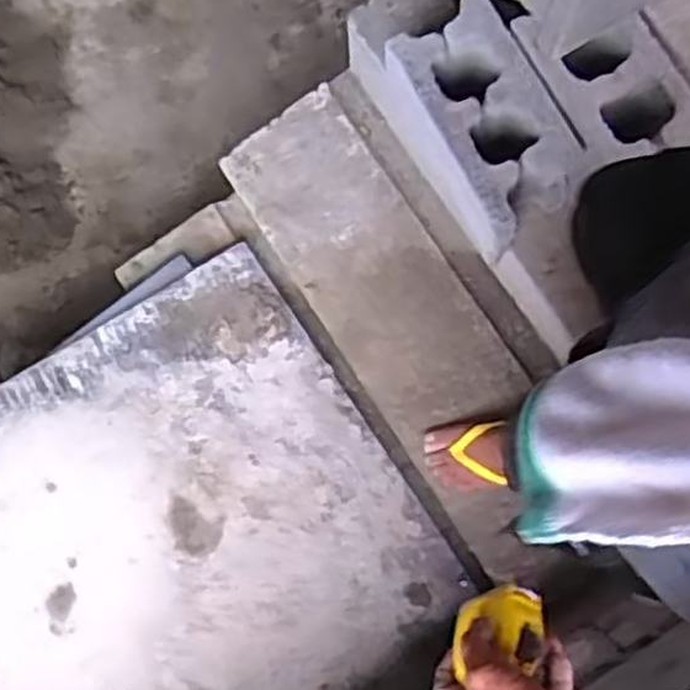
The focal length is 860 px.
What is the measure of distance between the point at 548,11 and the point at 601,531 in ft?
3.215

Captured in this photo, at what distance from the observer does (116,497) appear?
167.8 cm

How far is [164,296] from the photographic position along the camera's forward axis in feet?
5.862

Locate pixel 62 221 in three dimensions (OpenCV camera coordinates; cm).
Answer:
(-86.4, -37.9, 261.3)

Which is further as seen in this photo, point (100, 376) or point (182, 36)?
point (182, 36)

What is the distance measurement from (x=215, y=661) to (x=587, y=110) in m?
1.173

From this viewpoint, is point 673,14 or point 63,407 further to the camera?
point 63,407

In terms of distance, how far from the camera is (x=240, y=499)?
1709 millimetres

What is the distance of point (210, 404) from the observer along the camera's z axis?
1744mm

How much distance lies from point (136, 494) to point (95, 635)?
26.8 centimetres

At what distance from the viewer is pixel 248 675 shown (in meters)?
1.633

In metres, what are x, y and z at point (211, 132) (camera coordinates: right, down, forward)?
(-0.411, -0.654, 2.635)

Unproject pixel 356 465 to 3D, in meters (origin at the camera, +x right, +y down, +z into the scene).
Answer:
(0.023, 0.243, 1.755)

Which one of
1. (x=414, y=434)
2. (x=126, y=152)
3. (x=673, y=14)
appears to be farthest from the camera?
(x=126, y=152)

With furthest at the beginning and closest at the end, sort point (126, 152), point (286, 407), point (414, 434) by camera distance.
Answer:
point (126, 152)
point (286, 407)
point (414, 434)

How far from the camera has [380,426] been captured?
177.1 centimetres

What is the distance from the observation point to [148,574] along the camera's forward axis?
1655 millimetres

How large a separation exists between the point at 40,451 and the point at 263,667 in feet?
1.969

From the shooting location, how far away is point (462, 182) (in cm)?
123.3

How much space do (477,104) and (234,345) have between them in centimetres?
75.6

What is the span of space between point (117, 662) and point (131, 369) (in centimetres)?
56.1

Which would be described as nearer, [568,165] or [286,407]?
[568,165]

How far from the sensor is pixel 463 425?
1570 mm
